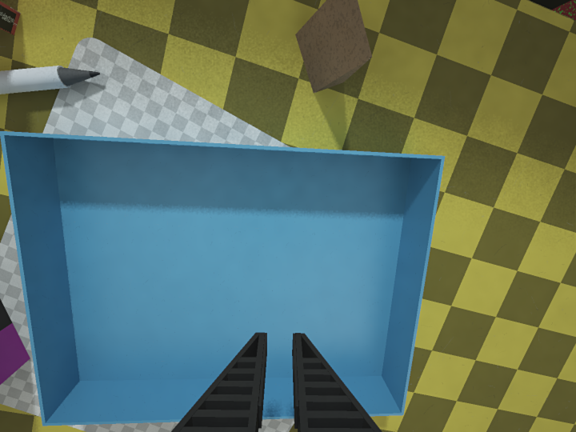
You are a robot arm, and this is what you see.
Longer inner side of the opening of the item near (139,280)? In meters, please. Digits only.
0.271
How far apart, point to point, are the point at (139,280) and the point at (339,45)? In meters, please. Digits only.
0.228
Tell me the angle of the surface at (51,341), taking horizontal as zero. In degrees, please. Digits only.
90
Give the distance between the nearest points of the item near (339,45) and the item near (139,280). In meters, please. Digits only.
0.042
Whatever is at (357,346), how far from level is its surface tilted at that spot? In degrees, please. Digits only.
0
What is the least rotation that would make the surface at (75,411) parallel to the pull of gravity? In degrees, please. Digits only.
0
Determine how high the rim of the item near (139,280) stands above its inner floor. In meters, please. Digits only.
0.041
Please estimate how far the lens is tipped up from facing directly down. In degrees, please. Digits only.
13
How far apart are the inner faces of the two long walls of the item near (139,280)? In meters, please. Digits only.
0.204
